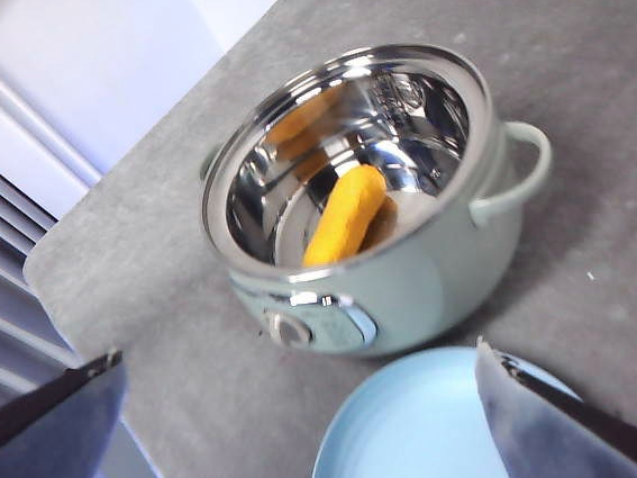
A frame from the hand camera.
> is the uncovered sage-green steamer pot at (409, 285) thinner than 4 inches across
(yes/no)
No.
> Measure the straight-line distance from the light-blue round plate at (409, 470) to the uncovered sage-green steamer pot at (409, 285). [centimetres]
13.4 centimetres.
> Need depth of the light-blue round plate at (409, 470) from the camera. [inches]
14.0 inches.
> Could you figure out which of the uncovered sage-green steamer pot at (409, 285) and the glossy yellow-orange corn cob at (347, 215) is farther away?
The glossy yellow-orange corn cob.
